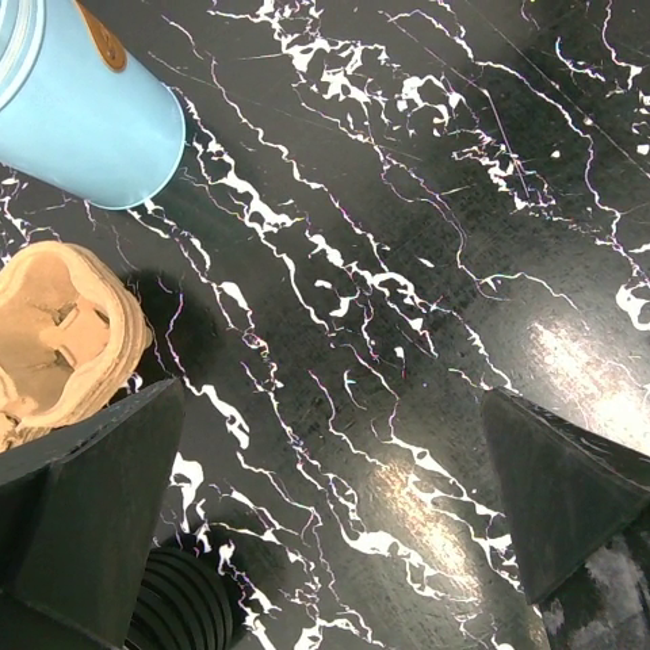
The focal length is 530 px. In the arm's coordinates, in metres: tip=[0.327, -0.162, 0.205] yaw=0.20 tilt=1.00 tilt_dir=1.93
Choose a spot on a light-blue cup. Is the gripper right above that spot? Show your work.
Light-blue cup: at (48, 107)
Spot straight below the gripper: (406, 393)
Error right in the image ≈ -0.176 m
Error up in the image ≈ 0.150 m
Image right, in the arm's axes = (cos(yaw), sin(yaw)) = (cos(0.20), sin(0.20)) = (0.980, 0.199)
Image up, in the arm's axes = (-sin(yaw), cos(yaw)) = (-0.199, 0.980)
Move = error right × image right + error up × image up = -0.176 × (0.980, 0.199) + 0.150 × (-0.199, 0.980) = (-0.202, 0.112) m
New position = tip + move = (0.327, -0.162) + (-0.202, 0.112) = (0.125, -0.050) m
Distance to move = √((-0.202)² + 0.112²) = 0.231 m
Lined up (within 0.02 m)? 0.231 ≥ 0.02, so no
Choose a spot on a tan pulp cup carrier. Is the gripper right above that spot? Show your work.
Tan pulp cup carrier: at (57, 332)
Spot straight below the gripper: (406, 393)
Error right in the image ≈ -0.244 m
Error up in the image ≈ 0.040 m
Image right, in the arm's axes = (cos(yaw), sin(yaw)) = (cos(0.20), sin(0.20)) = (0.980, 0.199)
Image up, in the arm's axes = (-sin(yaw), cos(yaw)) = (-0.199, 0.980)
Move = error right × image right + error up × image up = -0.244 × (0.980, 0.199) + 0.040 × (-0.199, 0.980) = (-0.247, -0.009) m
New position = tip + move = (0.327, -0.162) + (-0.247, -0.009) = (0.080, -0.171) m
Distance to move = √((-0.247)² + (-0.009)²) = 0.247 m
Lined up (within 0.02 m)? 0.247 ≥ 0.02, so no
